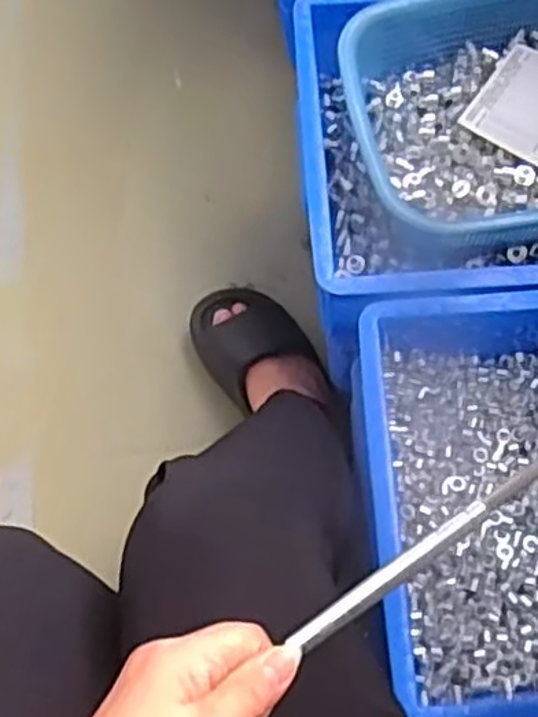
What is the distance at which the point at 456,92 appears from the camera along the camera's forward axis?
0.749 m

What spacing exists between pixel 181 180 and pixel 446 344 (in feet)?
1.608

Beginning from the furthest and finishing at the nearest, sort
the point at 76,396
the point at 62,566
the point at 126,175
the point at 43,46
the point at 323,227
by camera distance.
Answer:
1. the point at 43,46
2. the point at 126,175
3. the point at 76,396
4. the point at 323,227
5. the point at 62,566

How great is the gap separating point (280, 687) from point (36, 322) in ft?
2.251

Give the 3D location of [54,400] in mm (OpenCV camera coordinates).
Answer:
(-239, 47, 953)

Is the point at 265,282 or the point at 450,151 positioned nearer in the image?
the point at 450,151

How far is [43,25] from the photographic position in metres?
1.185

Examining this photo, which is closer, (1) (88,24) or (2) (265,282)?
(2) (265,282)

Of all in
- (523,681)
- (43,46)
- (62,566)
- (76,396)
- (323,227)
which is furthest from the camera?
(43,46)

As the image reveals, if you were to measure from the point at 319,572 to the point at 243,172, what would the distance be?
723 millimetres

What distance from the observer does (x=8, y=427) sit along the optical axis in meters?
0.963

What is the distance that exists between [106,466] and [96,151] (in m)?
0.405

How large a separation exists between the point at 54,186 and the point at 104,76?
0.640 feet

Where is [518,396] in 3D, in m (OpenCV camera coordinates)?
(0.210, 0.032, 0.686)

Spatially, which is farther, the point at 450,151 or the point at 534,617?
the point at 450,151

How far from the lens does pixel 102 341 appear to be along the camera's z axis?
96.1 centimetres

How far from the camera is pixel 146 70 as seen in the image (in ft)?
3.748

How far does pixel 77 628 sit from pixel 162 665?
0.503 ft

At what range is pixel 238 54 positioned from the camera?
1.181 m

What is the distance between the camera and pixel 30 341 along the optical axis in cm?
98.4

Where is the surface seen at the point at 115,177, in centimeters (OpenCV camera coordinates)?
(-18.7, -22.2, 104.4)

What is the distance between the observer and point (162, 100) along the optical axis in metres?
1.114

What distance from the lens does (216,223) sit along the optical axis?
104.3 centimetres
